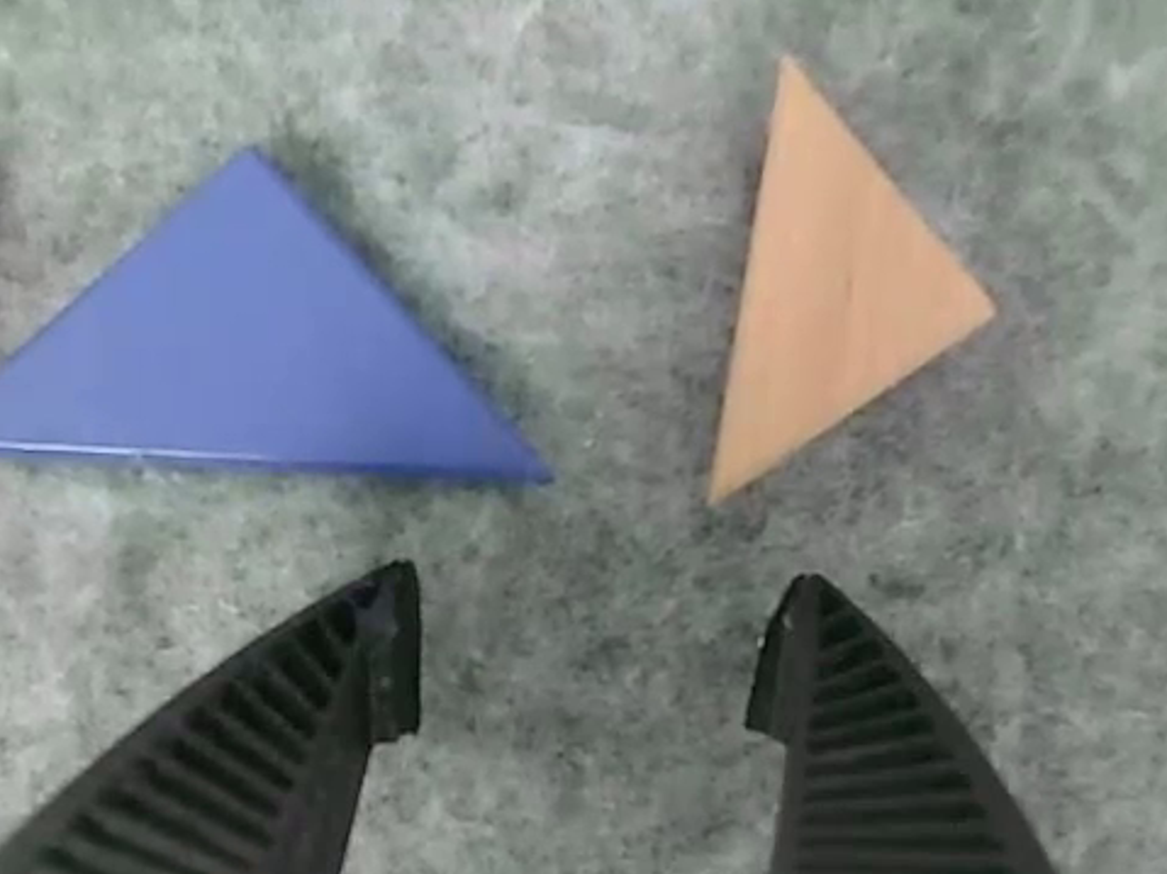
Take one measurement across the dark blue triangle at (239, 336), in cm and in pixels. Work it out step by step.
Actual span: about 3.3 cm
Opposite edges: (233, 467), (249, 151)
Span in the image = sqrt((249 - 233)^2 + (467 - 151)^2) = 316 px
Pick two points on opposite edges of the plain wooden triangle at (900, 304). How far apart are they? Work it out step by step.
Actual span: about 2.5 cm
Opposite edges: (744, 278), (987, 319)
Span in the image = sqrt((987 - 744)^2 + (319 - 278)^2) = 246 px
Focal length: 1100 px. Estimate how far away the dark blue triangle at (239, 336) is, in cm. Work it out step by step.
Depth = focal length * actual span / span in the image = 1100 * 3.3 / 316 = 11.5 cm
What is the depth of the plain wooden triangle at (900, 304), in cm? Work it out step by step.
Depth = focal length * actual span / span in the image = 1100 * 2.5 / 246 = 11.2 cm
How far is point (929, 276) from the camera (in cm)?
11.4
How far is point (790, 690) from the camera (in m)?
0.11
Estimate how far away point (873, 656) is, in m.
0.11
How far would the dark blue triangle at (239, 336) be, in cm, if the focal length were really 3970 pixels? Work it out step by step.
Depth = focal length * actual span / span in the image = 3970 * 3.3 / 316 = 41.5 cm
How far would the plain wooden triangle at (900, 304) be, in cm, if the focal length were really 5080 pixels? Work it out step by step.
Depth = focal length * actual span / span in the image = 5080 * 2.5 / 246 = 51.6 cm
